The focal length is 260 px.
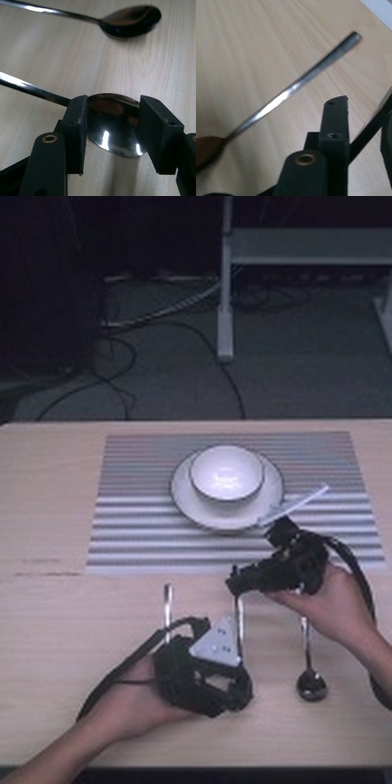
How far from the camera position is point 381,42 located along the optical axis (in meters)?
0.180

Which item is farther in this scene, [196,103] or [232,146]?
[196,103]

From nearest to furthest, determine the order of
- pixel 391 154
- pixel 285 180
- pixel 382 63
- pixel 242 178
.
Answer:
pixel 285 180 < pixel 391 154 < pixel 382 63 < pixel 242 178

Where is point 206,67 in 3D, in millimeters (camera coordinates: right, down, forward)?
(-86, -30, 282)

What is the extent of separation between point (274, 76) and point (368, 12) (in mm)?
92

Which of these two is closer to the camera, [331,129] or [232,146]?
[331,129]

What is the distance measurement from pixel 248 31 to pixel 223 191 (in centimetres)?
15.1

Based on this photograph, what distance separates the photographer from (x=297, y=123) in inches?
7.53

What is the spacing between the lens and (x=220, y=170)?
212 millimetres

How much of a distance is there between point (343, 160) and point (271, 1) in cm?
23.3

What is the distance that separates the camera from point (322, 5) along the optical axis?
0.755ft

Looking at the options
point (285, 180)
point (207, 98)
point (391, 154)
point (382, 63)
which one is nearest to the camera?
point (285, 180)

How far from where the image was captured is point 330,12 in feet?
0.727

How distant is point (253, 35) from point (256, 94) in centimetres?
6.9

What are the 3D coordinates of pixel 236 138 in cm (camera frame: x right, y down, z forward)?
(-4.4, 3.2, 21.7)

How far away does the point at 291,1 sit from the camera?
0.837ft

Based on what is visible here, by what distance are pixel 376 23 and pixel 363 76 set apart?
46 mm

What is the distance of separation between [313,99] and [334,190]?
4.73 inches

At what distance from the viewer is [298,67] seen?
214mm

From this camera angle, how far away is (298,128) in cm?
18.9

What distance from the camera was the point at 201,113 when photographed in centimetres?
25.4

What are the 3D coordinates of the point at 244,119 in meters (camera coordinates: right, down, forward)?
(-0.038, 0.018, 0.221)

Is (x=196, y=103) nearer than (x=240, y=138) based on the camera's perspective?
No
